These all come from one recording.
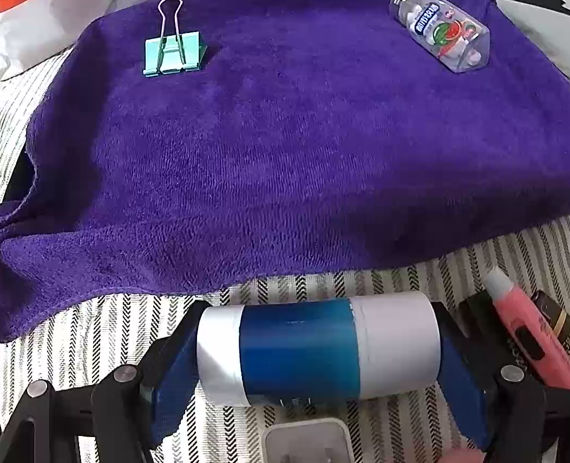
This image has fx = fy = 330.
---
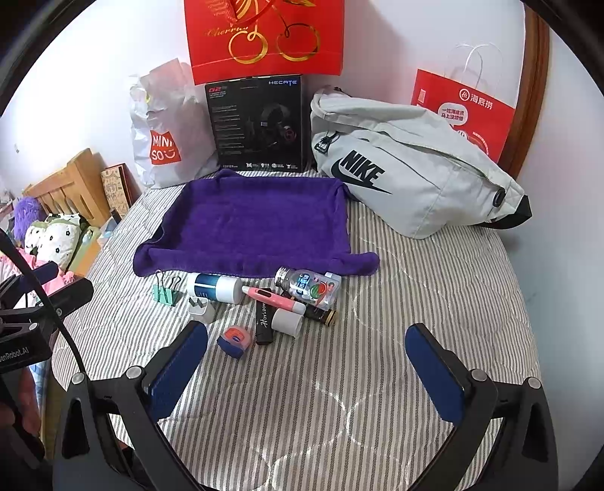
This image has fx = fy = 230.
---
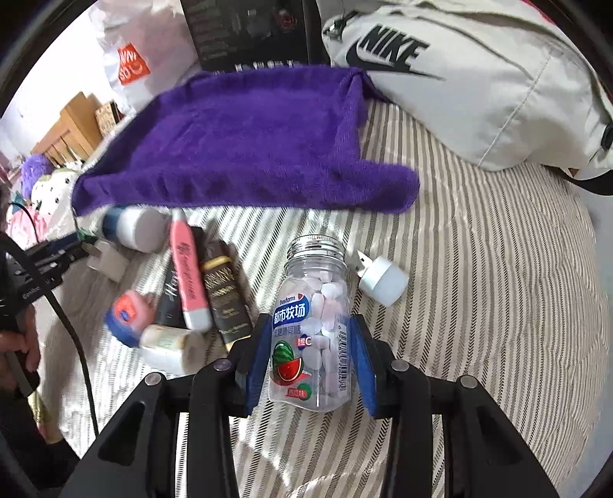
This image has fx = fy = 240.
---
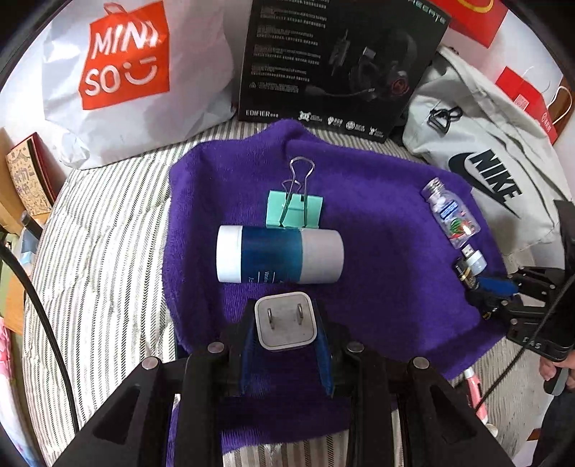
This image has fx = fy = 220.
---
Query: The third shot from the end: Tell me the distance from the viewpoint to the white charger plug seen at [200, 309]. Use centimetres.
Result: Its depth is about 27.2 centimetres.
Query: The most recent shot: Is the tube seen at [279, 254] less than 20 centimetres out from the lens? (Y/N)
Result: Y
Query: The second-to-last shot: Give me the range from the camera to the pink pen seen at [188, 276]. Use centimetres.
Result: Estimated at 13.3 centimetres.
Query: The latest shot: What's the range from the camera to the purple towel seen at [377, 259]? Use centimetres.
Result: Depth: 17.2 centimetres.
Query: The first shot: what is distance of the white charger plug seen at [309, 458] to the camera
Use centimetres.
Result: The white charger plug seen at [309, 458] sits about 8.3 centimetres away.
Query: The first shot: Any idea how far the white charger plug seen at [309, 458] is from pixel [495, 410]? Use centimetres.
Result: approx 5.5 centimetres
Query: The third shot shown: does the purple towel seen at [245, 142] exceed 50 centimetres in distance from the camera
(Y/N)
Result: N
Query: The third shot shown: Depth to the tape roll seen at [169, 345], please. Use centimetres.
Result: Roughly 10.2 centimetres from the viewpoint.
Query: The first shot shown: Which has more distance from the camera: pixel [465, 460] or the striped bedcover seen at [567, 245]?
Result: The striped bedcover seen at [567, 245] lies farther out.
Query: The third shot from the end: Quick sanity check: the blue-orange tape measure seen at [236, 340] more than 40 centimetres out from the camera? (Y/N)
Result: N
